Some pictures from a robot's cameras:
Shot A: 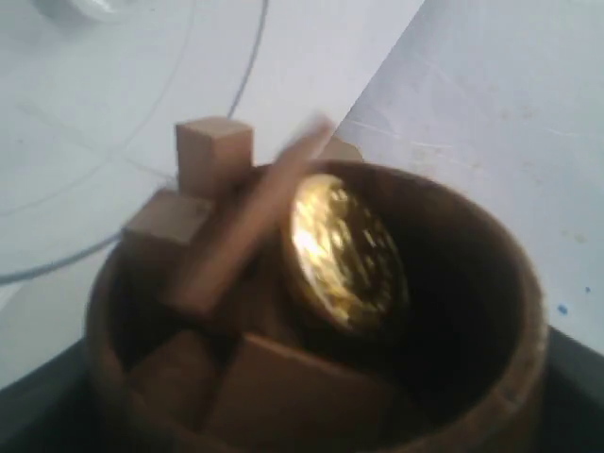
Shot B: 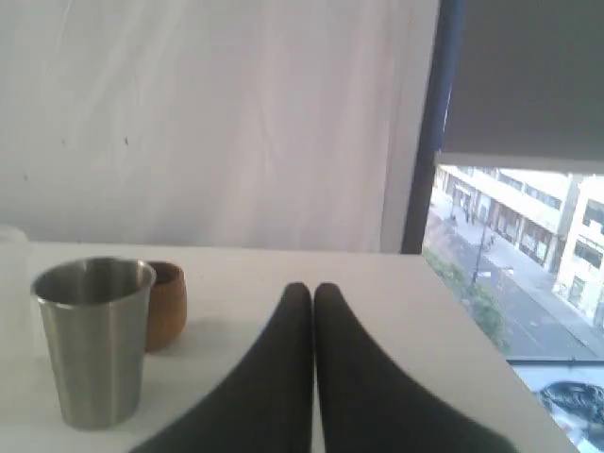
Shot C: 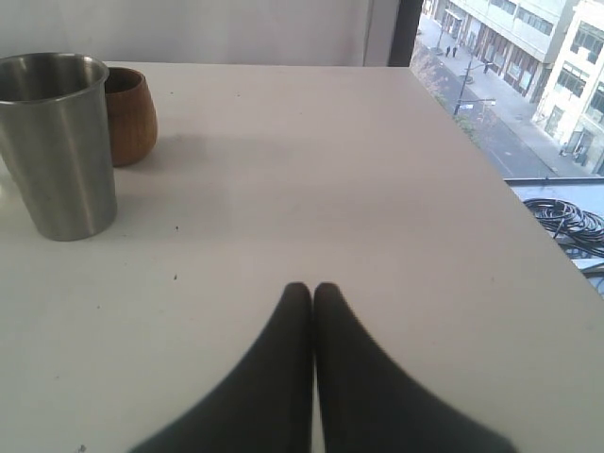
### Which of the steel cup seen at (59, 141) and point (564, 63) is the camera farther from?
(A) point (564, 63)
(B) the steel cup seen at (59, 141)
A

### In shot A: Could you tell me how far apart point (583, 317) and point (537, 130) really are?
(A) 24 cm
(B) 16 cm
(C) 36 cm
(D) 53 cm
A

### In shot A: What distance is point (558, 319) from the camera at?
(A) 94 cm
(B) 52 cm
B

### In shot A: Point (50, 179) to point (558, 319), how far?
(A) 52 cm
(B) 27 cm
A

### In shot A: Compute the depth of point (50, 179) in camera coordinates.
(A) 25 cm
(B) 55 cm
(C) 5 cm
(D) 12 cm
A

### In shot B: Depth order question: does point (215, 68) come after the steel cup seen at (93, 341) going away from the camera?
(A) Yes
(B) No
A

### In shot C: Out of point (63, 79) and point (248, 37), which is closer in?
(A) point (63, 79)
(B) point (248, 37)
A

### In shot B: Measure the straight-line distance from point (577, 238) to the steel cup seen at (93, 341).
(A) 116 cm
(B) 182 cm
A

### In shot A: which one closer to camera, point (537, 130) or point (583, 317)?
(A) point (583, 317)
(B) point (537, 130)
A

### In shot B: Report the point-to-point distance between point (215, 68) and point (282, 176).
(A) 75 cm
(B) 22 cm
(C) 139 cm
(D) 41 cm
B

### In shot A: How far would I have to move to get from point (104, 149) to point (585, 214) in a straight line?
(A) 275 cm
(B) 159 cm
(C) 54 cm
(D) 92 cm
C

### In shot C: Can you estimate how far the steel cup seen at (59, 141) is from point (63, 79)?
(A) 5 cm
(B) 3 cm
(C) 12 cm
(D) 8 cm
D

